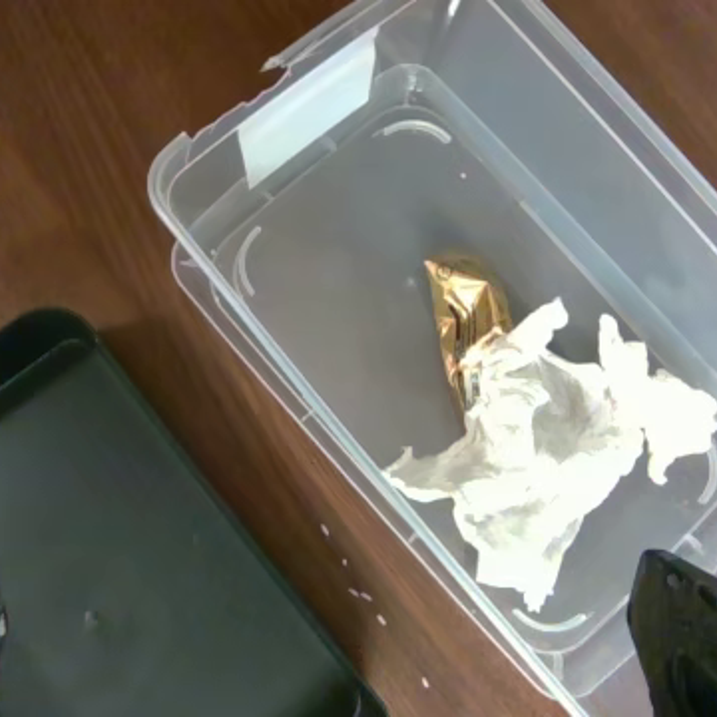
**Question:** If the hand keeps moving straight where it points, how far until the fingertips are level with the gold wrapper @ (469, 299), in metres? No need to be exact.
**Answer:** 0.24

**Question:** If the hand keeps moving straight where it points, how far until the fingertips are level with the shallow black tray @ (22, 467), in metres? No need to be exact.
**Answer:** 0.21

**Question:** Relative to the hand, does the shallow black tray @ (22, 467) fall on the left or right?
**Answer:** left

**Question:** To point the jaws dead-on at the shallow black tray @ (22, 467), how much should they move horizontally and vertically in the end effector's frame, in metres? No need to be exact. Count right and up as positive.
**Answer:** (-0.16, -0.13)

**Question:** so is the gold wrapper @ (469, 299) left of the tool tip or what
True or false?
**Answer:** False

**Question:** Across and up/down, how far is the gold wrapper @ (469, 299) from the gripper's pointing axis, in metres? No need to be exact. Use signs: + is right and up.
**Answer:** (0.08, -0.05)

